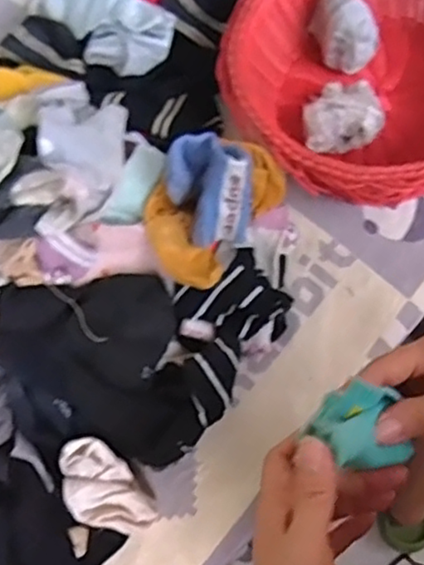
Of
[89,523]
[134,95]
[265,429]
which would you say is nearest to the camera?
[89,523]

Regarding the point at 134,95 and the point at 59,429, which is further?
the point at 134,95

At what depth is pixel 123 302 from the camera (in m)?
0.553

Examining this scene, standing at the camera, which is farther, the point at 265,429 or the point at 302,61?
the point at 302,61

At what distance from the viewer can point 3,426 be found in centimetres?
51.9

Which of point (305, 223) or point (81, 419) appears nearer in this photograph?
point (81, 419)

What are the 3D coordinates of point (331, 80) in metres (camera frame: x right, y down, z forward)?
(0.128, -0.213, 0.699)

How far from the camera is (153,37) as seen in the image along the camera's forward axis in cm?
66.6

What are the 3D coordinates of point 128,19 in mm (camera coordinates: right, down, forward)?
(-79, -255, 668)

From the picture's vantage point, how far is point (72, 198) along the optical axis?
552 millimetres

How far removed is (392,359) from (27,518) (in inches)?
12.42

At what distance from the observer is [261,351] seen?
587 millimetres

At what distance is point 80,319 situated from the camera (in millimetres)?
529

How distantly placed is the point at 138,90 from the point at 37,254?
8.83 inches

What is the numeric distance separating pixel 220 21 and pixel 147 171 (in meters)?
0.248

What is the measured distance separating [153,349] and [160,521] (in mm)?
153

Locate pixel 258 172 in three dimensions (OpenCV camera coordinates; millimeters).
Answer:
(42, -95, 575)

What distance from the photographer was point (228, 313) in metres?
0.572

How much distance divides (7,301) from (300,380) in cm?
25.8

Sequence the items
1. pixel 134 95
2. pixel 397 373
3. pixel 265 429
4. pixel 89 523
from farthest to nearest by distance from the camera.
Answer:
1. pixel 134 95
2. pixel 265 429
3. pixel 89 523
4. pixel 397 373

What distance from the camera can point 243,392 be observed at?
1.944ft

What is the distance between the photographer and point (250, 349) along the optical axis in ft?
1.914

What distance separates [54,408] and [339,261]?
29.6 centimetres
